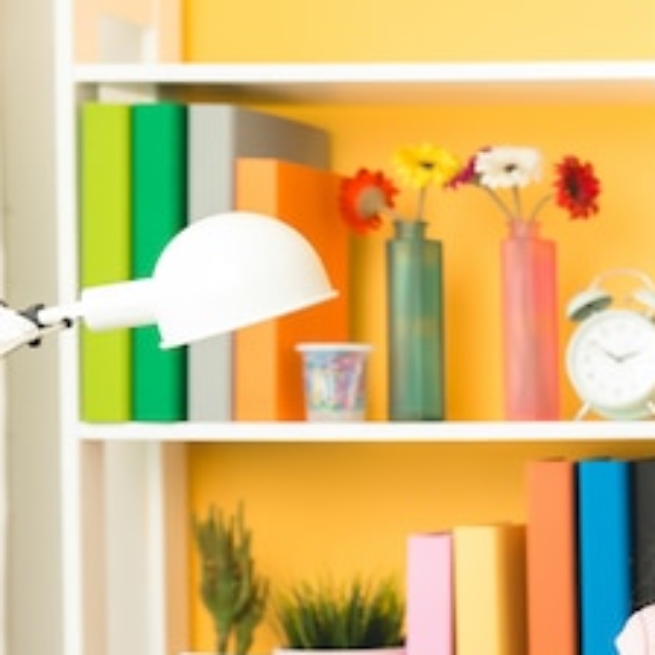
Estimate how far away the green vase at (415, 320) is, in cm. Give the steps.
Opposite edges: (414, 220), (418, 421)
Actual size ≈ 25.7 cm
Size in pixels = √((418 - 414)² + (421 - 220)²) = 201 px
Focal length ≈ 2480 px
Distance from the camera = focal length × actual size / size in pixels = 2480 × 25.7 / 201 = 317.1 cm
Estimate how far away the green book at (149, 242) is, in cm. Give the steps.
Opposite edges: (159, 102), (159, 422)
Actual size ≈ 39.5 cm
Size in pixels = 422 - 102 = 320 px
Distance from the camera = focal length × actual size / size in pixels = 2480 × 39.5 / 320 = 306.1 cm
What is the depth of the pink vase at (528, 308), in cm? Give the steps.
Opposite edges: (528, 220), (533, 420)
Actual size ≈ 25.3 cm
Size in pixels = √((533 - 528)² + (420 - 220)²) = 200 px
Distance from the camera = focal length × actual size / size in pixels = 2480 × 25.3 / 200 = 313.7 cm
